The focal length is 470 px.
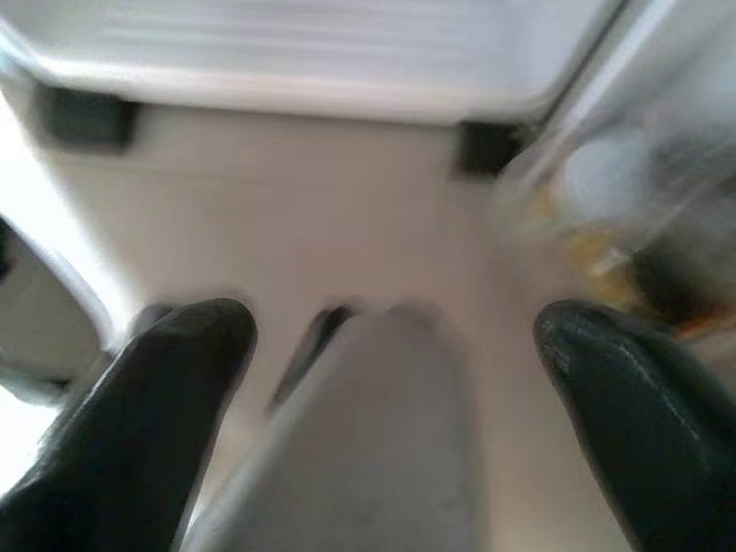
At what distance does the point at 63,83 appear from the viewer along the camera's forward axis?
0.555 m

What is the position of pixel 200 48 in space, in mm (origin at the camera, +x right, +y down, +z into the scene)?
(-188, -249, 514)

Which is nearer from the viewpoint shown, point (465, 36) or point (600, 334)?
point (600, 334)

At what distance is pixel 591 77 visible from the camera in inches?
14.77

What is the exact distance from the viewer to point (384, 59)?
1.656 feet

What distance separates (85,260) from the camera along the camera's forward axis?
0.577 m

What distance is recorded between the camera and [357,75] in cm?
50.4

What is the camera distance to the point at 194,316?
0.085 metres

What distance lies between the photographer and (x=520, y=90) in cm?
48.7

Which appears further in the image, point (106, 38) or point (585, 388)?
point (106, 38)

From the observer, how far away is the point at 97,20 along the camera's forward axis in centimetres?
52.5

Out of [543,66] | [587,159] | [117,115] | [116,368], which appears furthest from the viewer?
[117,115]

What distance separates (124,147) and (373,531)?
62.9 cm

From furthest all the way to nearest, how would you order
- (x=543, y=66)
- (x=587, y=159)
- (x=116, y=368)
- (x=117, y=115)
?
(x=117, y=115)
(x=543, y=66)
(x=587, y=159)
(x=116, y=368)

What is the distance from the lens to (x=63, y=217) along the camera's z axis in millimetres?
588

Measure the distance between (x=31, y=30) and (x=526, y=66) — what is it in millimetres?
538

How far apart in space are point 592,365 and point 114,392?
7.6cm

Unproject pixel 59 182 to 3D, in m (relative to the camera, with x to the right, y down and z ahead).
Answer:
(-0.401, -0.116, 0.596)

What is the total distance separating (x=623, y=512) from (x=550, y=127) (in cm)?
47.2

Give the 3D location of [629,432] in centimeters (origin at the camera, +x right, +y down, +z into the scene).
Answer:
(4.1, 2.5, 7.2)

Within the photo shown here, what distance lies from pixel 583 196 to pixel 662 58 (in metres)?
0.104

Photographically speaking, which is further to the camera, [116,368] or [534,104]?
[534,104]

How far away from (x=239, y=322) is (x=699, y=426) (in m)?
0.080
